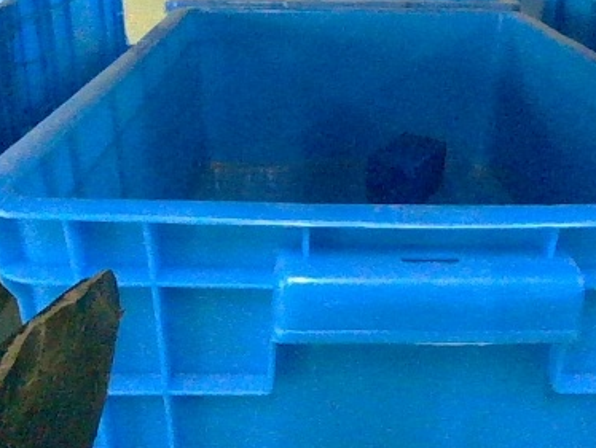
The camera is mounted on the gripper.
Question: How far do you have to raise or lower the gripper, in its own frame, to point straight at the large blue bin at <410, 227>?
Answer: 5.6 centimeters down

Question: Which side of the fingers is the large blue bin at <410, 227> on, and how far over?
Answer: 1.9 centimeters right

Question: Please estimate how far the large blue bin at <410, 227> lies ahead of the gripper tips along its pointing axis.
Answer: 9.6 centimeters

